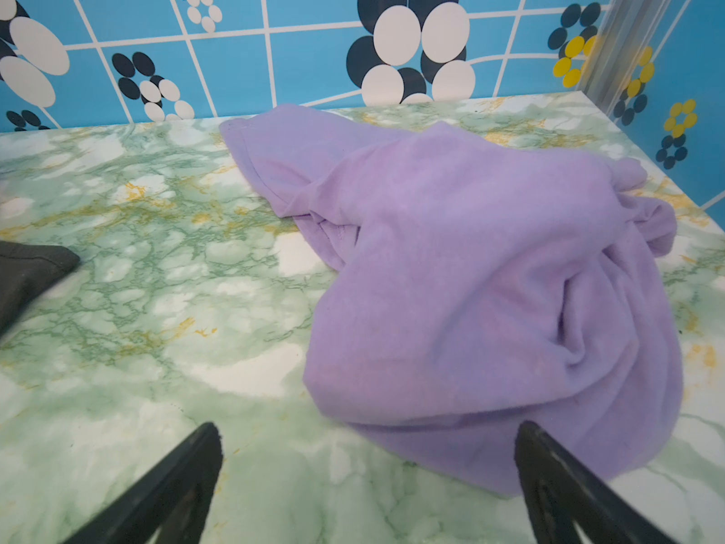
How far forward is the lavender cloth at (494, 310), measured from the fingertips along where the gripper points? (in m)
0.033
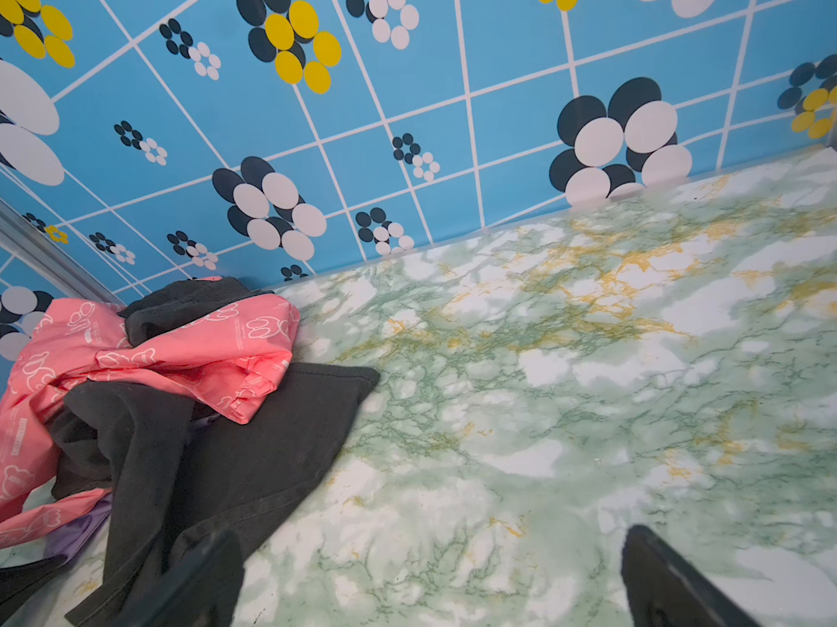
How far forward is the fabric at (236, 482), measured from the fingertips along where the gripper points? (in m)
0.235
